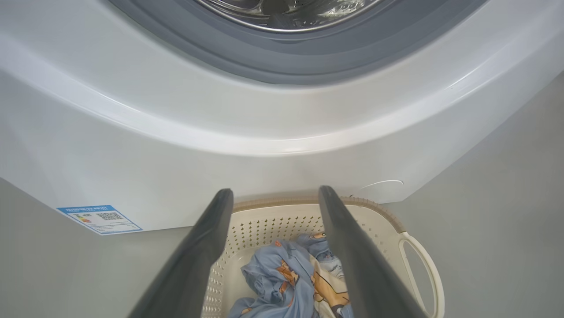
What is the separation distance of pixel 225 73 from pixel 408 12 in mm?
166

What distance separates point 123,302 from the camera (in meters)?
0.32

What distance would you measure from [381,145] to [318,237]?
0.20 m

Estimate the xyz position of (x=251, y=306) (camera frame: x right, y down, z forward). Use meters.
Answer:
(-0.037, 0.201, 0.281)

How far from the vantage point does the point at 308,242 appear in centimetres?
36.9

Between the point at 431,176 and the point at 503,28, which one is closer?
the point at 503,28

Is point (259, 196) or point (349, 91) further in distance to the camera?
point (259, 196)

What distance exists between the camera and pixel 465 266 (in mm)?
407

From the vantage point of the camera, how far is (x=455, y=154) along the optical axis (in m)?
0.32

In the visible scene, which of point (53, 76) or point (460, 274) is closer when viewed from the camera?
point (53, 76)

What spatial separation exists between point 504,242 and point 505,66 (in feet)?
1.51

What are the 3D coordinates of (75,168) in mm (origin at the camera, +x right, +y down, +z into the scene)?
(-194, 15, 200)

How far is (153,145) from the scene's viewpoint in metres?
0.20

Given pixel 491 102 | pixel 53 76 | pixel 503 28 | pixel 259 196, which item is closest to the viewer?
pixel 53 76

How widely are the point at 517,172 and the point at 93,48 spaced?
882 mm

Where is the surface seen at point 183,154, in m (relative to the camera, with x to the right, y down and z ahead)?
(-0.095, 0.002, 0.214)

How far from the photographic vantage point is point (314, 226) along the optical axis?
367 millimetres

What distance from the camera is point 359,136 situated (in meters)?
0.25

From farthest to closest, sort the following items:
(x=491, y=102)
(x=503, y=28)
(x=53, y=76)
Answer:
1. (x=491, y=102)
2. (x=503, y=28)
3. (x=53, y=76)

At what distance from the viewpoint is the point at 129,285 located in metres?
0.34

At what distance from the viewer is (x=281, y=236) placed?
378 millimetres

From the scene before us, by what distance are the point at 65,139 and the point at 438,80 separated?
338 millimetres

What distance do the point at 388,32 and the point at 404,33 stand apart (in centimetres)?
1.4
